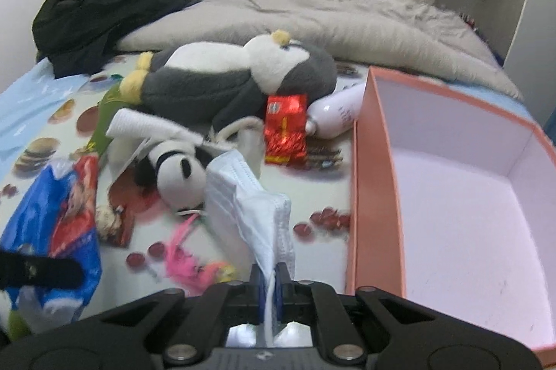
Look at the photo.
1. A curtain drawn sideways across the camera's view hides the white bottle seen at (x=332, y=115) sooner than the plush penguin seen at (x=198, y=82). Was it drawn from the left or right?
Right
2. If a sheet were pulled sideways across the picture so it covered the plush penguin before the shiny red packet seen at (x=285, y=116), which side would it come from, left or right?
Left
